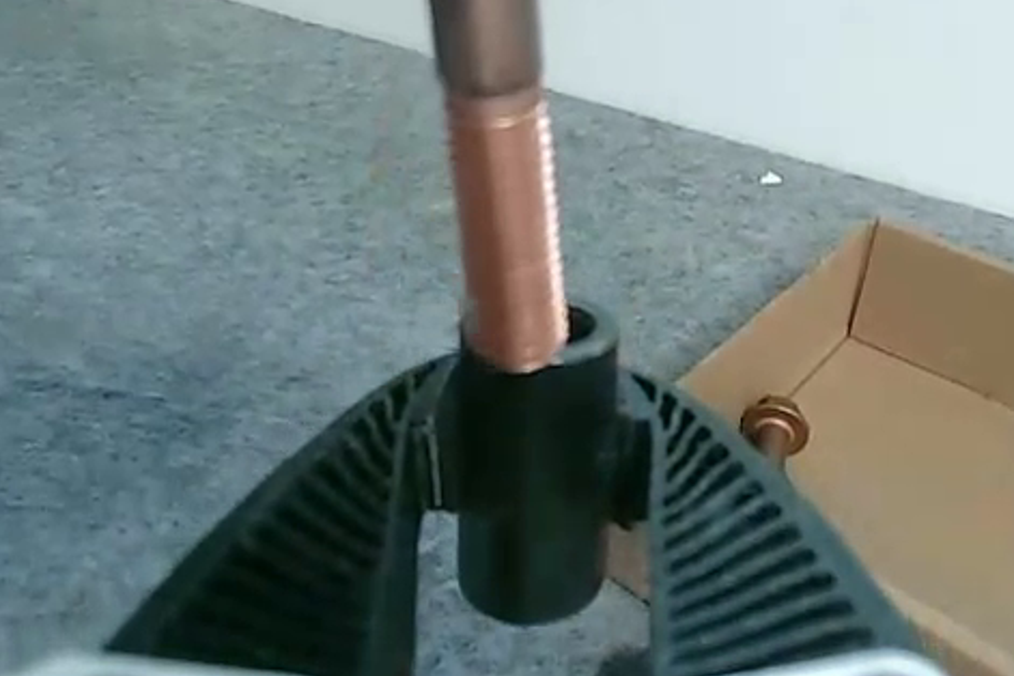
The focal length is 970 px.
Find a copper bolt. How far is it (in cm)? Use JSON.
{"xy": [776, 431], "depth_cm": 29.4}
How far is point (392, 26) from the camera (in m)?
0.606
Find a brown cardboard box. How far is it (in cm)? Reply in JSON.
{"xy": [1010, 453], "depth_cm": 31.3}
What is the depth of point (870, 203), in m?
0.460
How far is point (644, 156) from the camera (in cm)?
49.1
